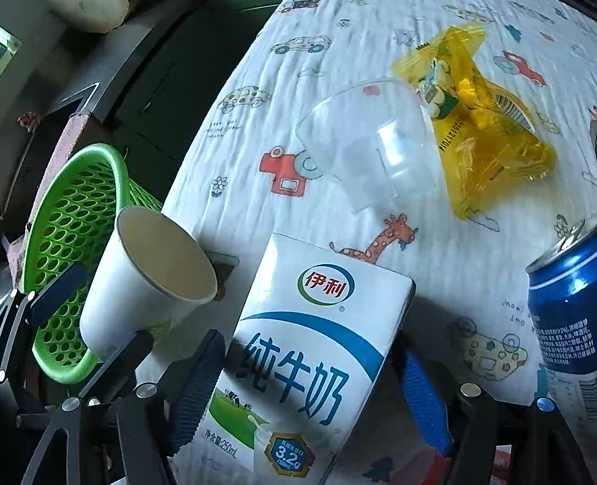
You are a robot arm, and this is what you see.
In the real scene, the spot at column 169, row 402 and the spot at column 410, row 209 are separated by 14 cm, point to point.
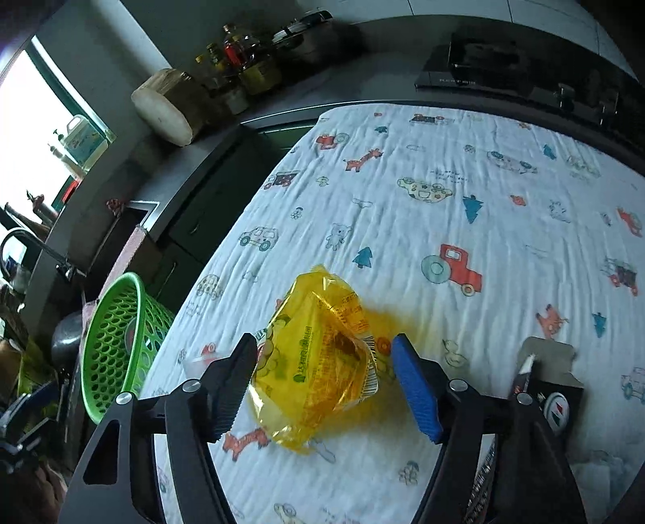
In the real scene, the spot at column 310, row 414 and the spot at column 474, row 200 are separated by 20 cm, point to point.
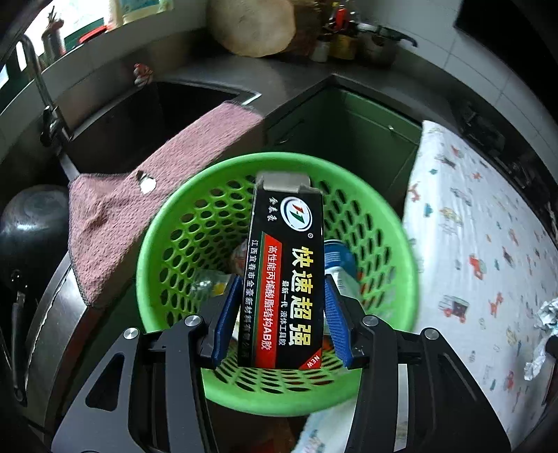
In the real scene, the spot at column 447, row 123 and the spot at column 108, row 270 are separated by 86 cm, point to point.
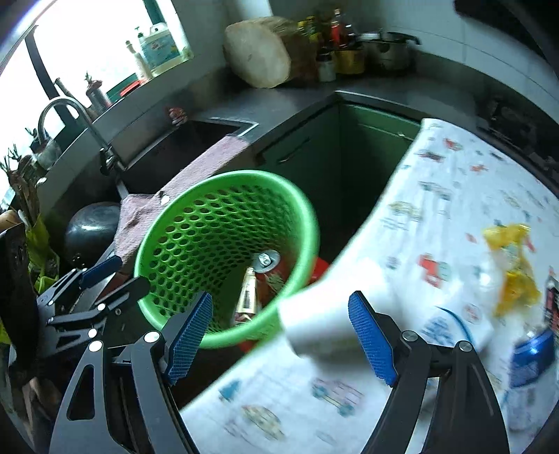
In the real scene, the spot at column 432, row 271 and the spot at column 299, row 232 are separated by 18 cm, point to point.
